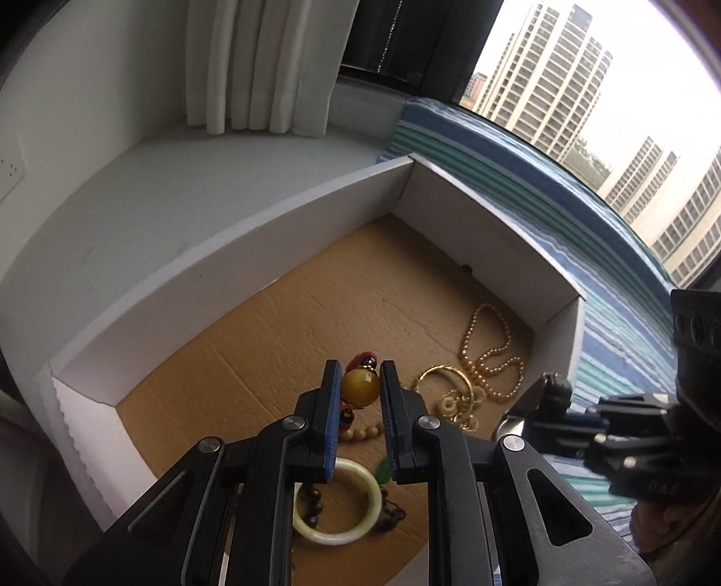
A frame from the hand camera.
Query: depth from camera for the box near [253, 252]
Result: 22.9 cm.
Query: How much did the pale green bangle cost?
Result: I can't tell its price from the photo.
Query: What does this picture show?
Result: A black gripper reaches into an open cardboard box holding bracelets and other jewelry, beside a window with tall buildings outside.
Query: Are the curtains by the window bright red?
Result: No, they are white.
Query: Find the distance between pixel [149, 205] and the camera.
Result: 32.5 cm.
